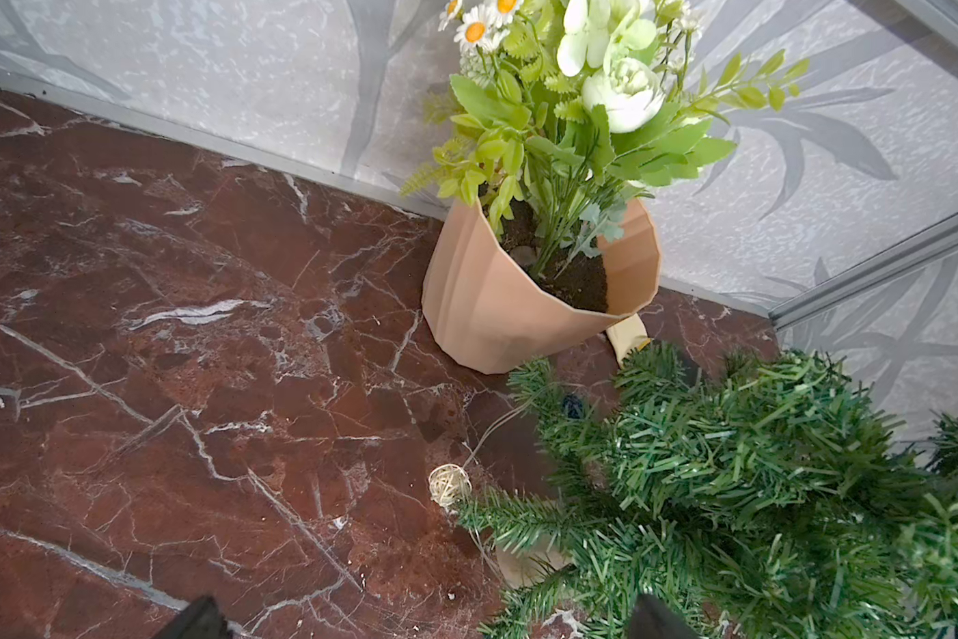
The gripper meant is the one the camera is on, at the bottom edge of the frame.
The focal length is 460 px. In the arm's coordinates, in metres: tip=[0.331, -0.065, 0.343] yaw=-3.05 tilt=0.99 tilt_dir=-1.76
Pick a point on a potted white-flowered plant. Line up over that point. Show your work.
Potted white-flowered plant: at (583, 108)
Going straight down, the gripper lands at: (264, 610)
Error right in the picture ≈ 0.122 m
Error up in the picture ≈ 0.257 m
Picture right, in the arm's axes = (cos(yaw), sin(yaw)) = (cos(-3.05), sin(-3.05)) = (-0.996, -0.091)
Picture up, in the arm's axes = (-sin(yaw), cos(yaw)) = (0.091, -0.996)
Move = error right × picture right + error up × picture up = 0.122 × (-0.996, -0.091) + 0.257 × (0.091, -0.996) = (-0.098, -0.267) m
Target = tip + move = (0.331, -0.065) + (-0.098, -0.267) = (0.233, -0.332) m
Length of the move = √((-0.098)² + (-0.267)²) = 0.284 m
Already lined up (within 0.02 m)? 0.284 ≥ 0.02, so no
